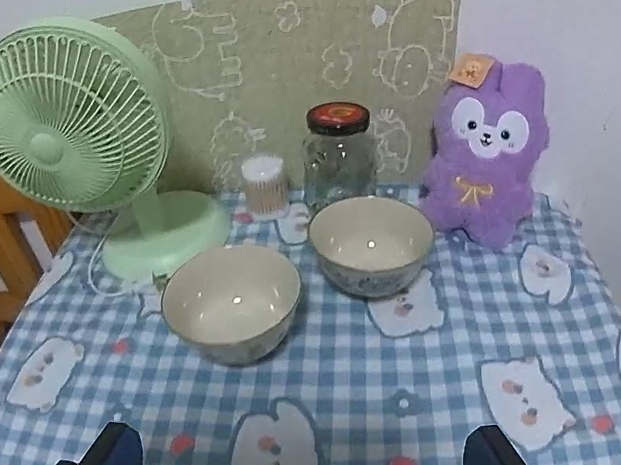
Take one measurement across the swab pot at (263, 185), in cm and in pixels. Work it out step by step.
Physical span ≈ 7.8 cm
Edge pixels: (263, 154), (267, 216)
Apparent span = sqrt((267 - 263)^2 + (216 - 154)^2) = 62 px
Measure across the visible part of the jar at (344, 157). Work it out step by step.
Physical span ≈ 8.4 cm
Edge pixels: (304, 157), (376, 157)
Apparent span = 376 - 304 = 72 px
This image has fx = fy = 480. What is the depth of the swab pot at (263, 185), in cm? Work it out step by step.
Depth = focal length * physical span / apparent span = 480 * 7.8 / 62 = 60.4 cm
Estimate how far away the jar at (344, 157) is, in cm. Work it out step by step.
Depth = focal length * physical span / apparent span = 480 * 8.4 / 72 = 56.0 cm
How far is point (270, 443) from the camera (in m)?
0.386
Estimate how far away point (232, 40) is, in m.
0.506
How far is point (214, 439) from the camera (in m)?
0.389
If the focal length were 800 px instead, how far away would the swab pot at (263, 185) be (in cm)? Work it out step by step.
Depth = focal length * physical span / apparent span = 800 * 7.8 / 62 = 100.6 cm
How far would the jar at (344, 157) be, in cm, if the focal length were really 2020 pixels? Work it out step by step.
Depth = focal length * physical span / apparent span = 2020 * 8.4 / 72 = 235.7 cm
